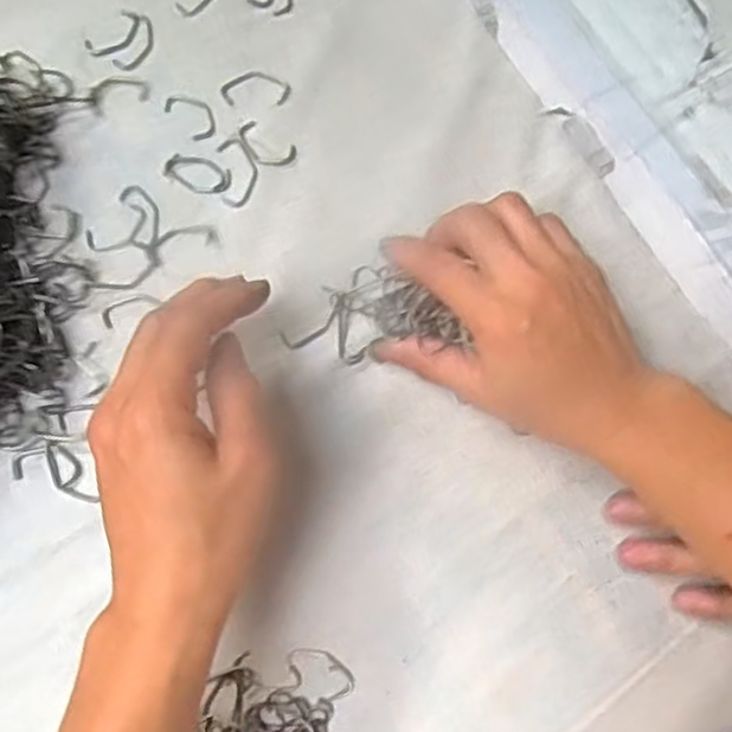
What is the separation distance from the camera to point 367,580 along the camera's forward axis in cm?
36.1

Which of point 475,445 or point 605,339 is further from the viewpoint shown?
point 475,445

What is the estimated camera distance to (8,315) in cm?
36.7

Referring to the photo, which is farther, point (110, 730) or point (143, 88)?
point (143, 88)

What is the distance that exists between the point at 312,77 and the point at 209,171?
7.5 cm

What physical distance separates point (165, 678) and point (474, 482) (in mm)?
170

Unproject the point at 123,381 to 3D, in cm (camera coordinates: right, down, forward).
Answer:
(-8.8, 0.6, 28.5)

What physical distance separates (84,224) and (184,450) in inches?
7.19

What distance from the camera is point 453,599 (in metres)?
0.358

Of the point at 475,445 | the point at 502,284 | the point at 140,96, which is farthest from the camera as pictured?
the point at 140,96

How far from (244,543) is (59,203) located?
0.736 feet

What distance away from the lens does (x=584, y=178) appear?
1.317 feet

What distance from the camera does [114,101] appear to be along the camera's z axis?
16.32 inches

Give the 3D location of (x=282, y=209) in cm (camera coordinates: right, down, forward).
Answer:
(-4.3, -8.0, 40.1)

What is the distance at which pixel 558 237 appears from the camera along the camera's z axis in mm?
362

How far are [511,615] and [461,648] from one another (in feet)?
0.089

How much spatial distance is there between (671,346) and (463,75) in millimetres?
178

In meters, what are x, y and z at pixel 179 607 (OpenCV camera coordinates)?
(-0.063, 0.082, 0.266)

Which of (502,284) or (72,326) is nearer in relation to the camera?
(502,284)

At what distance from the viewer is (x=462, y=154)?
40.9 centimetres

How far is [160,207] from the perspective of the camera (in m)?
0.401

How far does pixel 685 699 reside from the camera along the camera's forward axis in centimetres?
34.9

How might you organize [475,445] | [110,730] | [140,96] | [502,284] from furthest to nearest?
[140,96], [475,445], [502,284], [110,730]
